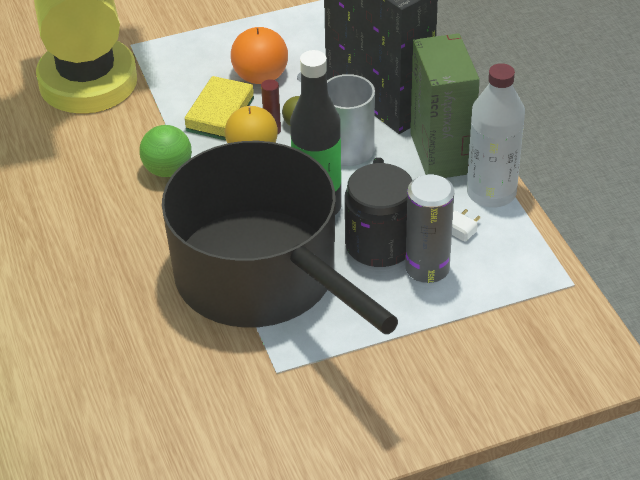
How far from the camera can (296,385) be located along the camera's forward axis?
161.0cm

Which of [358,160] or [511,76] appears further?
[358,160]

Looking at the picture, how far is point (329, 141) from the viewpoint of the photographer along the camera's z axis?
67.12 inches

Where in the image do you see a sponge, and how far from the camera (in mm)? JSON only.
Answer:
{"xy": [217, 106], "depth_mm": 1912}

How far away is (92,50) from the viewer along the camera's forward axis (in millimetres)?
1890

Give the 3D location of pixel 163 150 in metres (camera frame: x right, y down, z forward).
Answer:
(-0.196, -0.112, 1.806)

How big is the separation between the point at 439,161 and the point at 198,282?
370 millimetres

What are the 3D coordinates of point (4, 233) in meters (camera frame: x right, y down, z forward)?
(-0.392, -0.008, 1.791)

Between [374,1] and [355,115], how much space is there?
0.472ft

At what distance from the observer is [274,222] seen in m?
1.78

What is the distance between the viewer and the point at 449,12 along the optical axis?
354.4 centimetres

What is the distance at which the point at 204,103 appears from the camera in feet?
6.29

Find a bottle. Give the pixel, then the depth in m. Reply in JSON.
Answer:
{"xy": [496, 140], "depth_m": 1.722}

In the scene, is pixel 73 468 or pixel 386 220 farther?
pixel 386 220

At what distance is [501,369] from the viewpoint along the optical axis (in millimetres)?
1620

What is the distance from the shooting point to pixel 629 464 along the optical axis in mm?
2582

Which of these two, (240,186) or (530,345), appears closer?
(530,345)

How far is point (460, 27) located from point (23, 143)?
1.79 m

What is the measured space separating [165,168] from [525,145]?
5.012 ft
